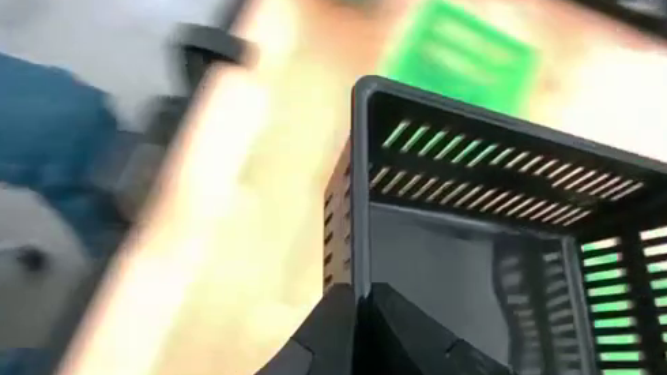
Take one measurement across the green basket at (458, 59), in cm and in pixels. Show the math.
Actual size ≈ 11.9 cm
Edges: (406, 33), (527, 88)
Size in pixels = √((527 - 406)² + (88 - 33)²) = 133 px
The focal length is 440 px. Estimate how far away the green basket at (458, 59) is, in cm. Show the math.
Distance = focal length × actual size / size in pixels = 440 × 11.9 / 133 = 39.4 cm
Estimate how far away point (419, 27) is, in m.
0.398
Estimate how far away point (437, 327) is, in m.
0.079
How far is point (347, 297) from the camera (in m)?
0.095
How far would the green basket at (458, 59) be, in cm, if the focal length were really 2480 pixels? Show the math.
Distance = focal length × actual size / size in pixels = 2480 × 11.9 / 133 = 221.9 cm
